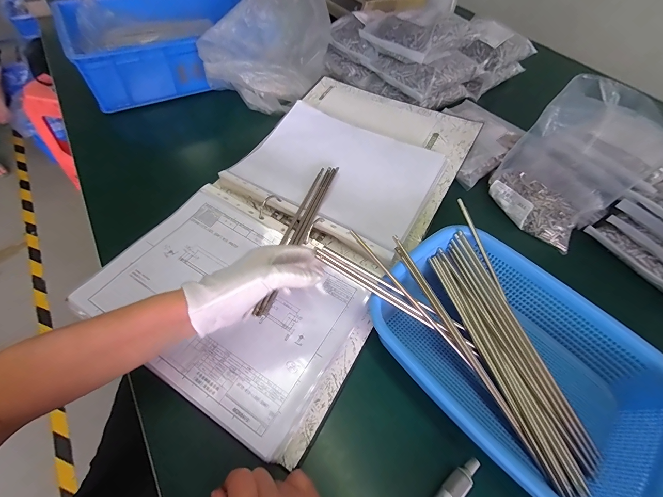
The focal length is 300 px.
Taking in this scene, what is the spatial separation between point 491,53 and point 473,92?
0.08m

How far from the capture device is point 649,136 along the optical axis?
449 millimetres

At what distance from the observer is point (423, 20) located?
2.024 feet

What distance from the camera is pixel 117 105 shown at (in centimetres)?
59.3

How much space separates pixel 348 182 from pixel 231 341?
302 millimetres

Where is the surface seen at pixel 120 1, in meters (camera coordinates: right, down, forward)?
(-0.465, -0.543, 0.669)

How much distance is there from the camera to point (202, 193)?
458 mm

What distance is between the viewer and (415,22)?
0.61 meters

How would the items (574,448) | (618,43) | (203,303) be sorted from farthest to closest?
(618,43), (574,448), (203,303)

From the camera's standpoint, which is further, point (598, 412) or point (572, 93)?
point (572, 93)

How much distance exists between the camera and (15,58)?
57.46 inches

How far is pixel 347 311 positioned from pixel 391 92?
0.52 metres

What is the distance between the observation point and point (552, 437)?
1.021 ft

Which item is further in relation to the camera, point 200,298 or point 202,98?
point 202,98

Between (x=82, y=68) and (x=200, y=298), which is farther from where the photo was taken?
(x=82, y=68)

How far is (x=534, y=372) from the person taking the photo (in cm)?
34.5

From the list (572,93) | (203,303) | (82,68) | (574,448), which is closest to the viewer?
(203,303)

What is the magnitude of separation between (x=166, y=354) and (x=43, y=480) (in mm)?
611

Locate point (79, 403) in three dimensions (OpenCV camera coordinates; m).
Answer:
(-0.735, 0.452, 0.881)

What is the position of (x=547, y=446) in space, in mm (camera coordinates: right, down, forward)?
(216, 199, 305)

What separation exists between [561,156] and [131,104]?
0.77 meters

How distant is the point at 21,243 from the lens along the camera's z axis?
44.17 inches

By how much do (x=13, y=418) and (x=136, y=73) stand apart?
586mm
